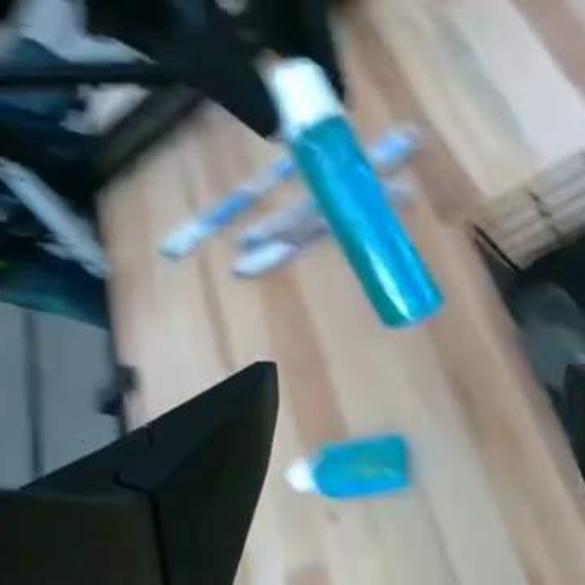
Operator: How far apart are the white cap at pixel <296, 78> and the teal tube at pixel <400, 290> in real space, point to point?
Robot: 74 mm
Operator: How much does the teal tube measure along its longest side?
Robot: 69 mm
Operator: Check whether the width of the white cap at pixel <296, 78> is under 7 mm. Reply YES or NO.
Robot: NO
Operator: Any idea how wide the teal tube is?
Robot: 19 mm
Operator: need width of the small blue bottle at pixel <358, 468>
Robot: 37 mm
